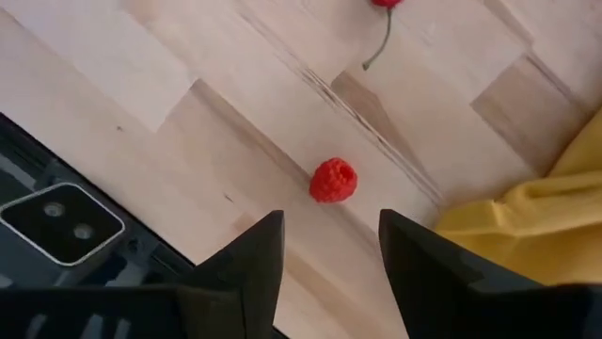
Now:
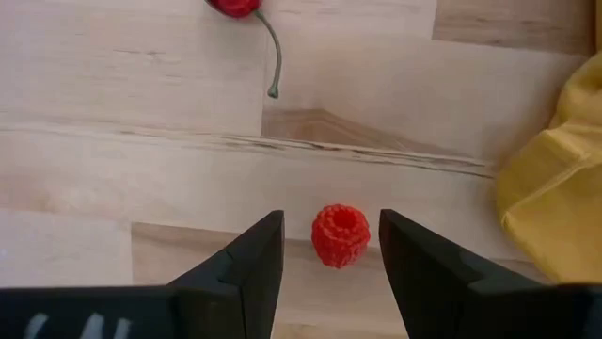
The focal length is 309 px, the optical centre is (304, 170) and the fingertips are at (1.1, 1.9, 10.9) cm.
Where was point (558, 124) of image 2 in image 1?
[501, 202]
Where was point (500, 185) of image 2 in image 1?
[443, 216]
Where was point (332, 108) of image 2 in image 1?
[384, 102]
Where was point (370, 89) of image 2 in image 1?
[414, 108]
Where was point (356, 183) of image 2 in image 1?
[364, 158]
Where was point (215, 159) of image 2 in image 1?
[288, 78]
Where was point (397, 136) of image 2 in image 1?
[408, 147]
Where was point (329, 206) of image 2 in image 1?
[340, 159]
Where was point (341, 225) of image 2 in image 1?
[343, 175]
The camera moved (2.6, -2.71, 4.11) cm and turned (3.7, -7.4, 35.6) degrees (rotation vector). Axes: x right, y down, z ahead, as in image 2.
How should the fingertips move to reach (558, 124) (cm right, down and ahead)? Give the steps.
Match in image 1: (501, 202)
Lens distortion: small
Corrected for the turn = (501, 202) rotated by (-3.7, 7.4, -35.6) degrees = (545, 80)
Parallax in y = 80 - 124 = -44 px
Pixels from centre = 80 - 170 = -90 px
Depth = (focal length * move down - pixels from centre * move ahead) / parallax = (309 * (-2.71) - (-90) * 4.11) / (-44) = (-837.39 - (-369.9)) / (-44) = -467.49 / (-44) = 10.6 cm
Right of the camera = (x - centre x) * depth / focal length = (558 - 304) * 10.6 / 309 = 8.7 cm
Down from the camera = (y - centre y) * depth / focal length = (124 - 170) * 10.6 / 309 = -1.6 cm
Offset = (right, down, depth) - fingertips = (8.7, -1.6, 10.6) - (1.1, 1.9, 10.9) = (7.6, -3.5, -0.3) cm
Between the fingers? no
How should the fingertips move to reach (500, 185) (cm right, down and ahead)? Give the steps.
Match in image 1: (443, 216)
Lens distortion: small
Corrected for the turn = (443, 216) rotated by (-3.7, 7.4, -35.6) degrees = (499, 130)
Parallax in y = 130 - 185 = -55 px
Pixels from centre = 130 - 170 = -40 px
Depth = (focal length * move down - pixels from centre * move ahead) / parallax = (309 * (-2.71) - (-40) * 4.11) / (-55) = (-837.39 - (-164.4)) / (-55) = -672.99 / (-55) = 12.2 cm
Right of the camera = (x - centre x) * depth / focal length = (500 - 304) * 12.2 / 309 = 7.7 cm
Down from the camera = (y - centre y) * depth / focal length = (185 - 170) * 12.2 / 309 = 0.6 cm
Offset = (right, down, depth) - fingertips = (7.7, 0.6, 12.2) - (1.1, 1.9, 10.9) = (6.6, -1.3, 1.3) cm
Between the fingers? no
